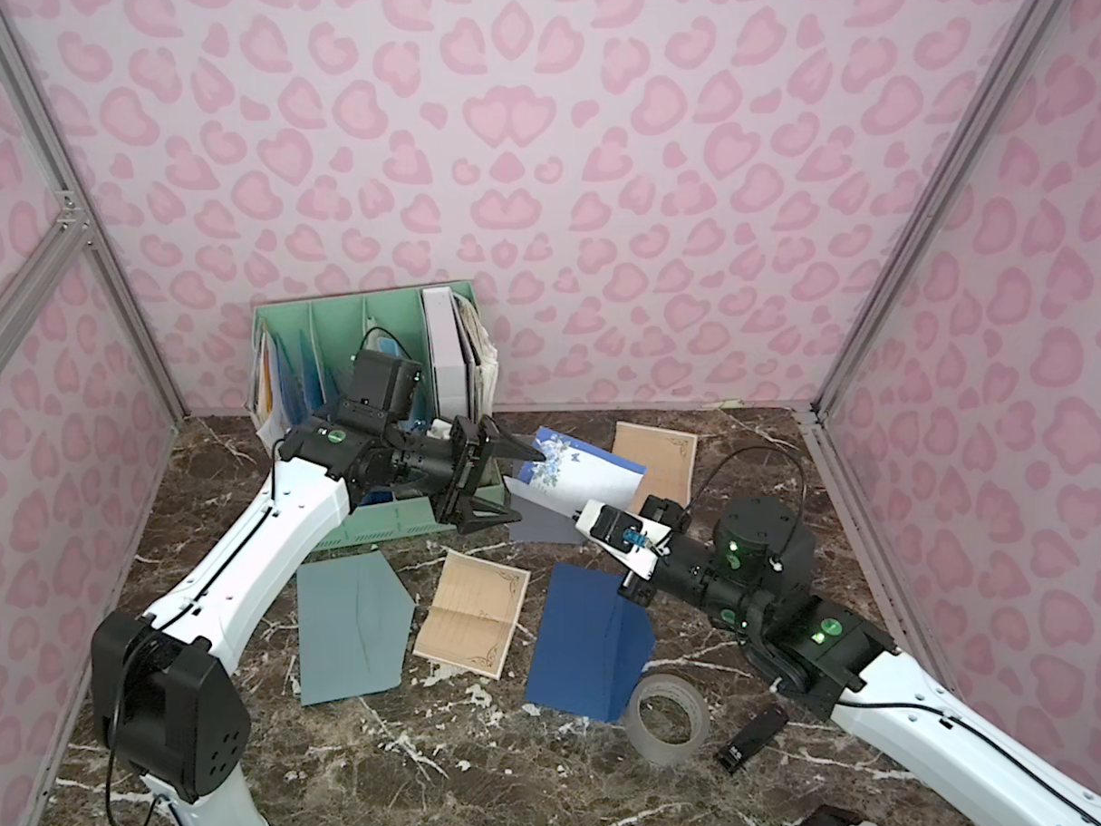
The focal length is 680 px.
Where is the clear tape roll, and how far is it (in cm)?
(665, 719), 87.9 cm
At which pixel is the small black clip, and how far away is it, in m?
(752, 742), 0.830 m
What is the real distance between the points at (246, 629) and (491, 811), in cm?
47.1
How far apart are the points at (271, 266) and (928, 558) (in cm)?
109.6
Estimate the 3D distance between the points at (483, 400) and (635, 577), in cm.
41.2
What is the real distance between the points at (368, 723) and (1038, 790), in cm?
67.6
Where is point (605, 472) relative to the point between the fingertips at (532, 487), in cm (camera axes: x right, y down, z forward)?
8.1, -1.6, 0.3
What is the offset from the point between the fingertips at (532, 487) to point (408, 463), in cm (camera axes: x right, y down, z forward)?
-13.0, -2.5, -6.0
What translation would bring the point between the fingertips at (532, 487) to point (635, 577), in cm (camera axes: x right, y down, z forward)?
8.4, 7.9, -11.6
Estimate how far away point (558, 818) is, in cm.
80.5
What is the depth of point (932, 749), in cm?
46.7
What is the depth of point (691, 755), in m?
0.845
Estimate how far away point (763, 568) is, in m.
0.535
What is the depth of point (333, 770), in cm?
84.3
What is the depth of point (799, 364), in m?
1.207
